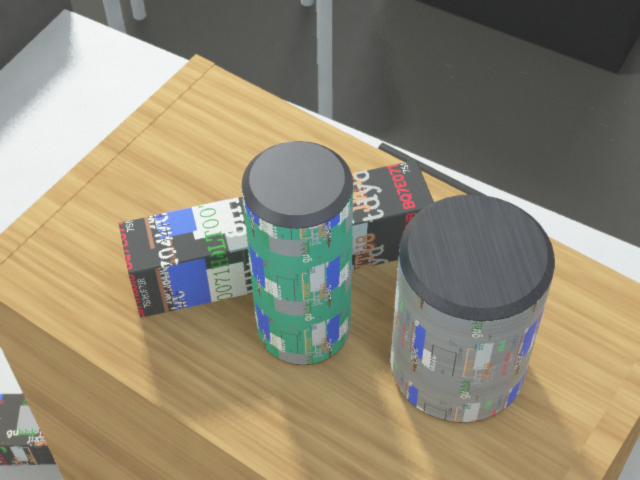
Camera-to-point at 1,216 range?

Approximately 1054 mm.

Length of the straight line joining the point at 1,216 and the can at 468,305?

Roughly 672 mm.

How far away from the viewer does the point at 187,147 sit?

704 mm or so.

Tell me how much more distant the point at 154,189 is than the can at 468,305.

By about 185 mm.

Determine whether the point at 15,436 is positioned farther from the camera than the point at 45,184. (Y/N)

N.

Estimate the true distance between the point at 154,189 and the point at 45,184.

About 428 mm apart.

